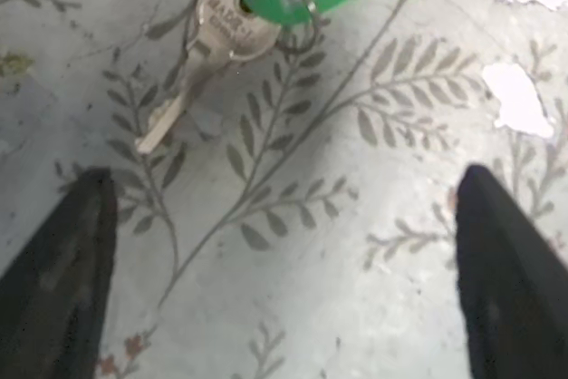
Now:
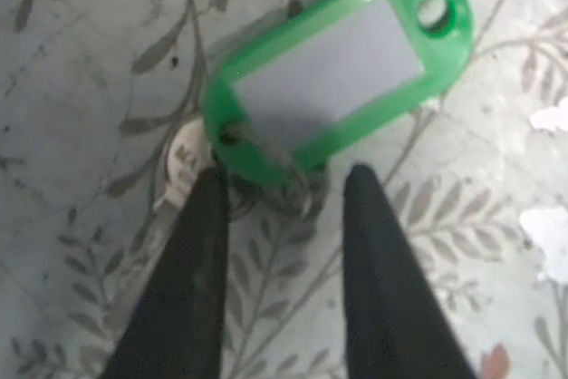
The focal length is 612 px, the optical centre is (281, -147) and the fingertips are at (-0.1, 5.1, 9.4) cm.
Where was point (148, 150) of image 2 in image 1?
[185, 1]
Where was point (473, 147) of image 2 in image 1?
[448, 12]
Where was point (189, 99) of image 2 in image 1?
out of view
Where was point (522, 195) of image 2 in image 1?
[485, 53]
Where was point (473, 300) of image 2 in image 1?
[443, 141]
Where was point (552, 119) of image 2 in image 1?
out of view
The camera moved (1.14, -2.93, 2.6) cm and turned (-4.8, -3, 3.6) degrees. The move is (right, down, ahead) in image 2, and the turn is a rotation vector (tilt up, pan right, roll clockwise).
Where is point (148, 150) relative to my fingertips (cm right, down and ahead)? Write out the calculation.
Same point in image 1: (185, 1)
Lens distortion: small
Without the rotation = (185, 1) rotated by (4.8, 3, -3.6) degrees = (227, -48)
Shift in y = -48 - 150 = -198 px
Pixels from centre = -48 - (-147) = 99 px
Depth = (focal length * move down - pixels from centre * move ahead) / shift = (612 * (-2.93) - 99 * 2.6) / (-198) = (-1793.16 - 257.4) / (-198) = -2050.56 / (-198) = 10.4 cm
Right of the camera: about -2.3 cm
Down from the camera: about 4.7 cm
Offset = (right, down, depth) - fingertips = (-2.3, 4.7, 10.4) - (-0.1, 5.1, 9.4) = (-2.2, -0.4, 1.0) cm
Between the fingers? maybe
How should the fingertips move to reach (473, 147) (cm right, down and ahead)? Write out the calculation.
Same point in image 1: (448, 12)
Lens distortion: small
Without the rotation = (448, 12) rotated by (4.8, 3, -3.6) degrees = (488, -51)
Shift in y = -51 - 147 = -198 px
Pixels from centre = -51 - (-147) = 96 px
Depth = (focal length * move down - pixels from centre * move ahead) / shift = (612 * (-2.93) - 96 * 2.6) / (-198) = (-1793.16 - 249.6) / (-198) = -2042.76 / (-198) = 10.3 cm
Right of the camera: about 3.2 cm
Down from the camera: about 4.6 cm
Offset = (right, down, depth) - fingertips = (3.2, 4.6, 10.3) - (-0.1, 5.1, 9.4) = (3.3, -0.5, 0.9) cm
Between the fingers? maybe
